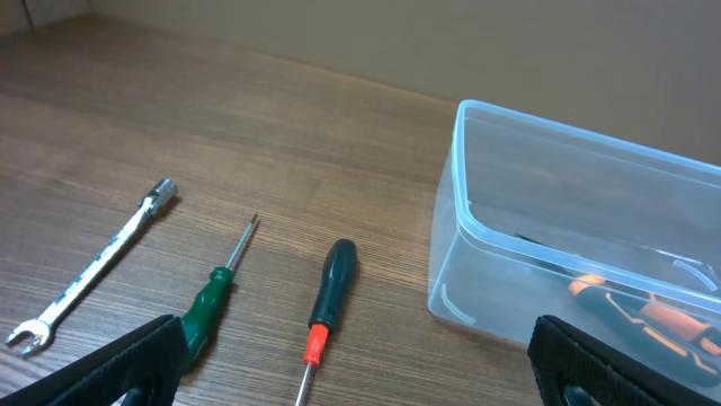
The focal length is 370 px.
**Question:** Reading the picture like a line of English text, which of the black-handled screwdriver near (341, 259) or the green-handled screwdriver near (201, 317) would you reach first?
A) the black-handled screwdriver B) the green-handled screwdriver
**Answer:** B)

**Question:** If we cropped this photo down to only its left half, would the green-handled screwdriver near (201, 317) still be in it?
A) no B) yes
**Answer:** B)

